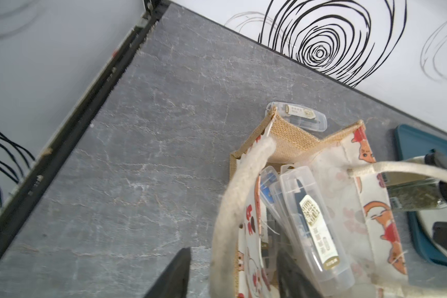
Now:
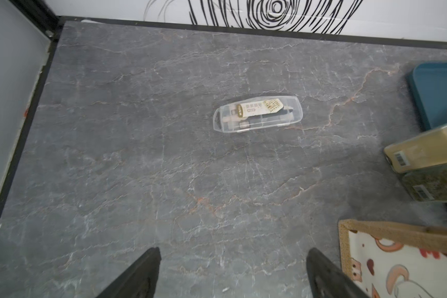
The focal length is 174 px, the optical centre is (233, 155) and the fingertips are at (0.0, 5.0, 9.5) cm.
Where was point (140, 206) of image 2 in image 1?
[203, 149]
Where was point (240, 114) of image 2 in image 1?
[287, 111]
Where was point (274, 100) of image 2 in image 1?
[310, 111]
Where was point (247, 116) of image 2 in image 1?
[290, 114]
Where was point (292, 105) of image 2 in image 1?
[320, 119]
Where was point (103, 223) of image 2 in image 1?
[173, 151]
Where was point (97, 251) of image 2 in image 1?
[165, 169]
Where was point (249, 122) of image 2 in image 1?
[290, 119]
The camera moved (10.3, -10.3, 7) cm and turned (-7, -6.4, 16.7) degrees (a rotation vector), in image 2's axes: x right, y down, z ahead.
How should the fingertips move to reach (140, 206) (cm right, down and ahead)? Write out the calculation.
Same point in image 1: (203, 149)
Lens distortion: small
Corrected for the turn = (203, 149) rotated by (7, 6.4, -16.7) degrees = (219, 134)
Parallax in x = 219 - 140 = 79 px
Pixels from centre = 219 - 233 = -14 px
Depth = (focal length * move right - pixels from centre * move ahead) / parallax = (174 * 10.3 - (-14) * 7) / 79 = (1792.2 - (-98)) / 79 = 1890.2 / 79 = 23.9 cm
Right of the camera ≈ -12.7 cm
Down from the camera ≈ 6.6 cm
Offset = (right, down, depth) - fingertips = (-12.7, 6.6, 23.9) - (0.0, 5.0, 9.5) = (-12.7, 1.6, 14.4) cm
Would the fingertips close on that exact spot? no
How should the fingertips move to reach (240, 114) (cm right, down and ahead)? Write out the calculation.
Same point in image 1: (287, 111)
Lens distortion: small
Corrected for the turn = (287, 111) rotated by (7, 6.4, -16.7) degrees = (292, 67)
Parallax in x = 292 - 240 = 52 px
Pixels from centre = 292 - 233 = 59 px
Depth = (focal length * move right - pixels from centre * move ahead) / parallax = (174 * 10.3 - 59 * 7) / 52 = (1792.2 - 413) / 52 = 1379.2 / 52 = 26.5 cm
Right of the camera ≈ 1.1 cm
Down from the camera ≈ -5.9 cm
Offset = (right, down, depth) - fingertips = (1.1, -5.9, 26.5) - (0.0, 5.0, 9.5) = (1.1, -10.9, 17.0) cm
Would the fingertips close on that exact spot? no
